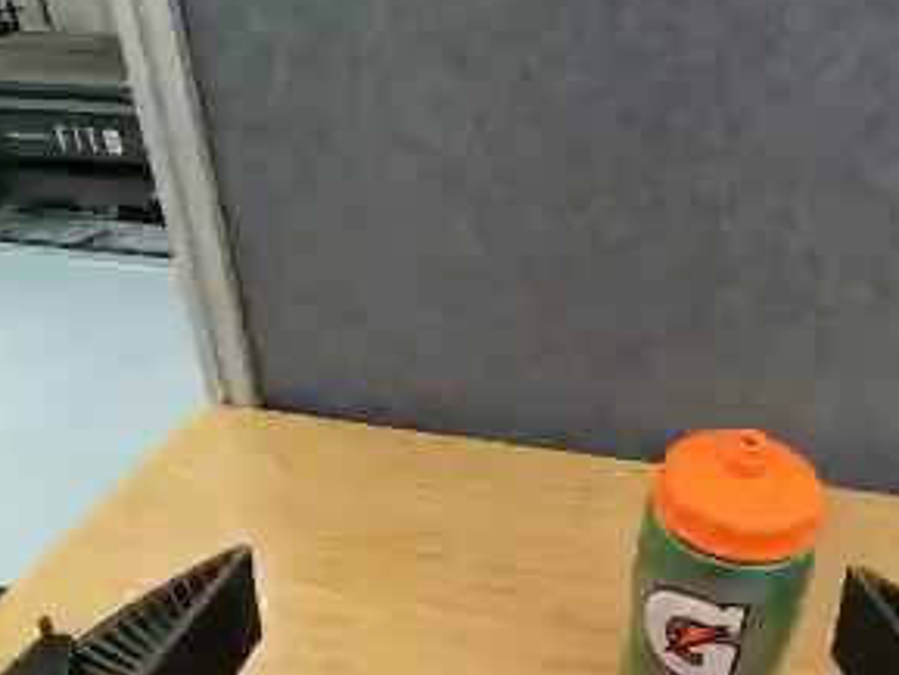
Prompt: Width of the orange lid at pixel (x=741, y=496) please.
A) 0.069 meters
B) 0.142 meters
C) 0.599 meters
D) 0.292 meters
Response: A

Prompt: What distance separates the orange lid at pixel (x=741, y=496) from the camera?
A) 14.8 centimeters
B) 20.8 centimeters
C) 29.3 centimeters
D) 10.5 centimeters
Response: C

